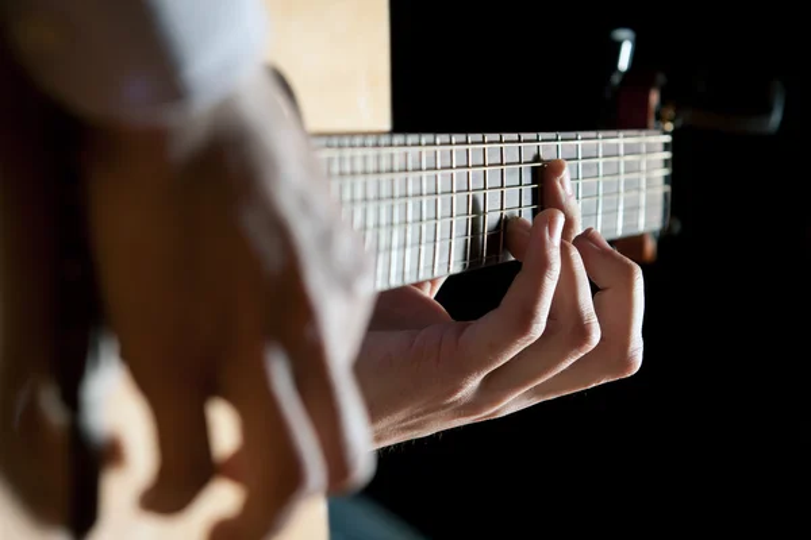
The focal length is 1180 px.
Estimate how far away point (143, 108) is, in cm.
42.2
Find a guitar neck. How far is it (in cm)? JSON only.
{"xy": [485, 189], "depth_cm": 69.7}
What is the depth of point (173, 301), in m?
0.447
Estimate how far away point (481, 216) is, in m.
0.697
